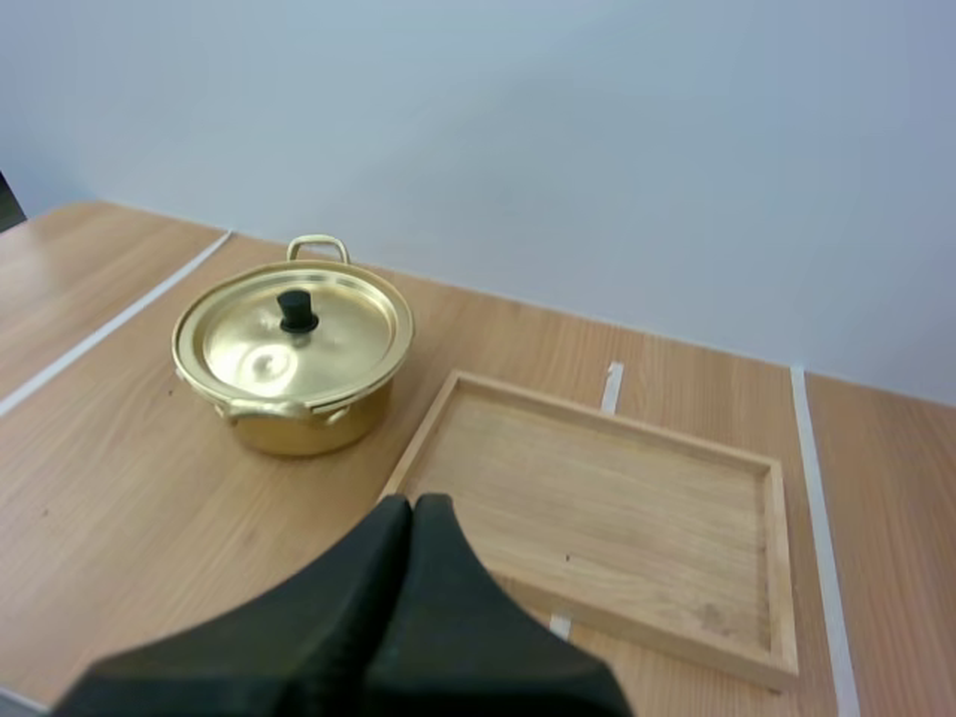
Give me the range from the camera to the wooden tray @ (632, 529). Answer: 0.389 m
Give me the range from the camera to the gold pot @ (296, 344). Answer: 0.406 m
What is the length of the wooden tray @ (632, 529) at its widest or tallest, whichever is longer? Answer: 0.258 m
